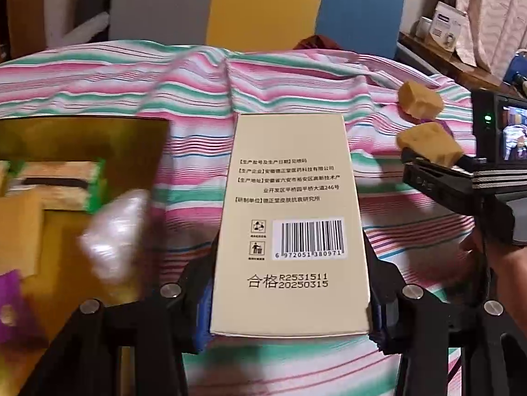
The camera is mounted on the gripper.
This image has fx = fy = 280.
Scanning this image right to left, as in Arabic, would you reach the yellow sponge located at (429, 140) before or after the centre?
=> before
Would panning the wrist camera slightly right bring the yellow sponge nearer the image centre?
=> yes
